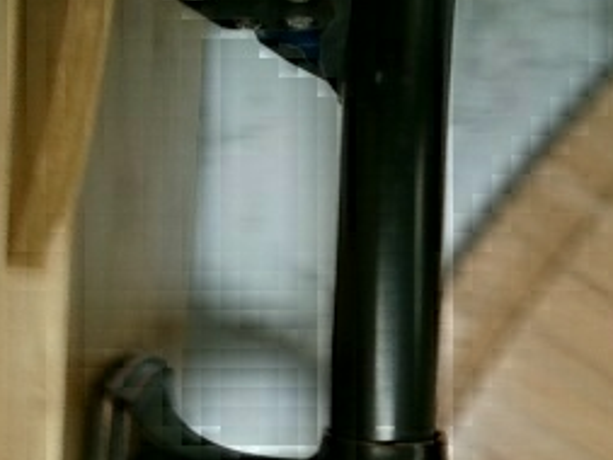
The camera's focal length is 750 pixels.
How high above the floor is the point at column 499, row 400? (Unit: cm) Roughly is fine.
0
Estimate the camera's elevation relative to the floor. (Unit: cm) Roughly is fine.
22
